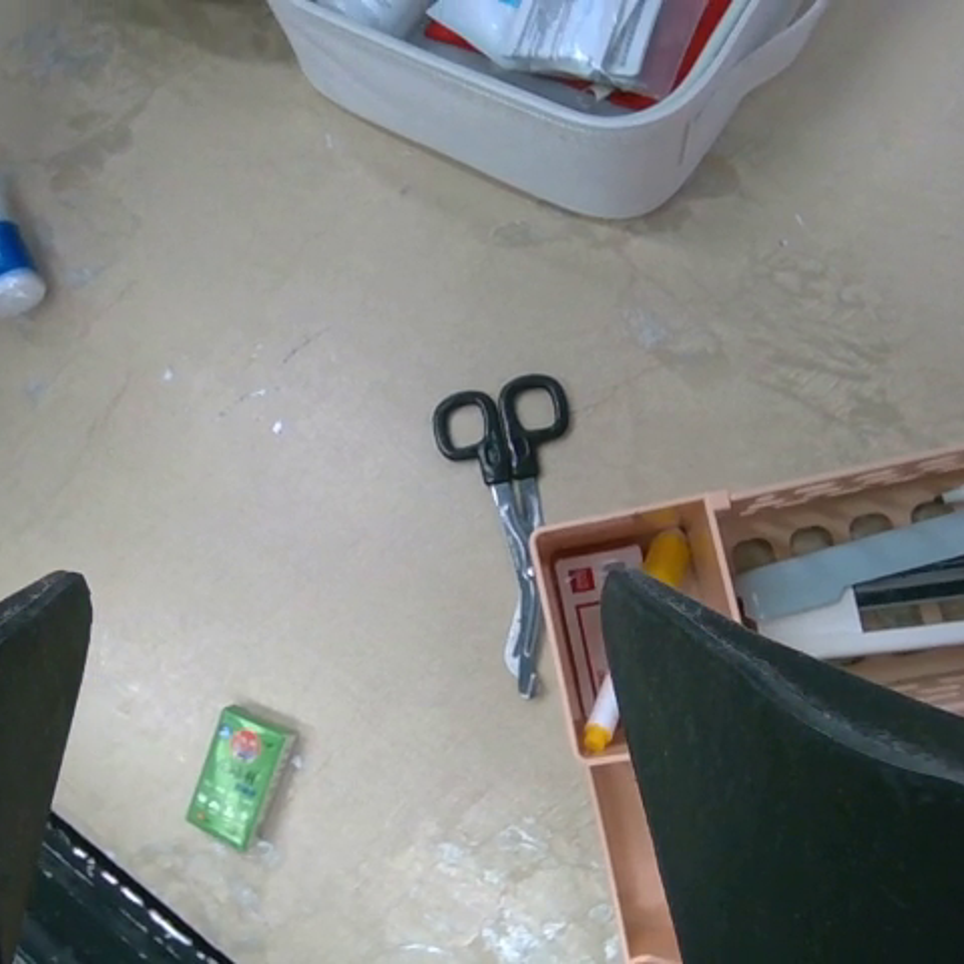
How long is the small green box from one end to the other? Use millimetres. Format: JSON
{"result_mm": 57}
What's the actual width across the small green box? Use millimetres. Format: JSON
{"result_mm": 35}
